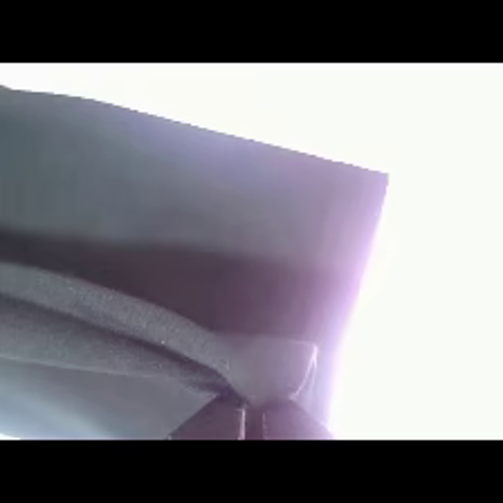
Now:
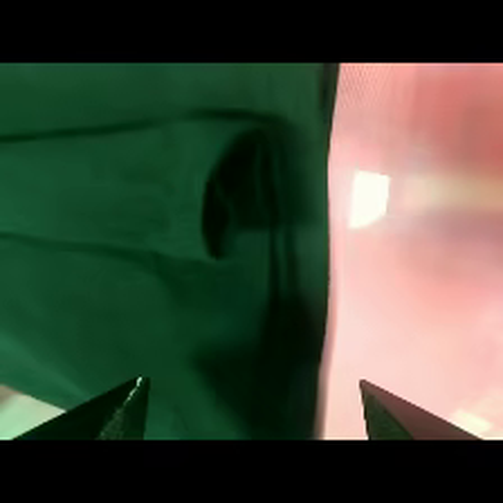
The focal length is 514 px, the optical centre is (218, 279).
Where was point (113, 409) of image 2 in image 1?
on the gripper
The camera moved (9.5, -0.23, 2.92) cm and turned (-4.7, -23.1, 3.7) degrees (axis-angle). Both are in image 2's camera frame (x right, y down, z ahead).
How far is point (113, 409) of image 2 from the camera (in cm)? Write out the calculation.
Same point in image 1: it moves with the camera, so can't triangulate
Estimated depth ≈ 15.9 cm
